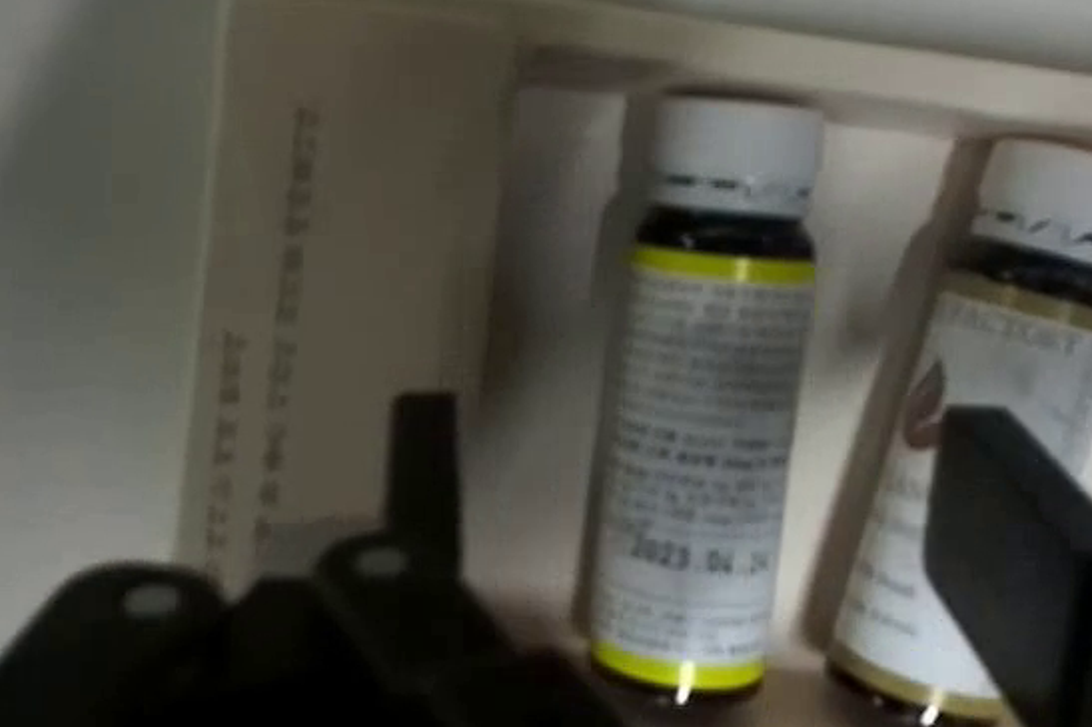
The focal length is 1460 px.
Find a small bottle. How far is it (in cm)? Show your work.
Pixel: (719, 262)
Edge pixels: (663, 699), (742, 101)
Span in pixels = √((742 − 663)² + (699 − 101)²) = 603 px
Physical span ≈ 8.0 cm
Depth = focal length × physical span / span in pixels = 1460 × 8.0 / 603 = 19.4 cm
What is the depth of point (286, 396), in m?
0.174
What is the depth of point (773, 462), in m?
0.192
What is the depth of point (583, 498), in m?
0.206
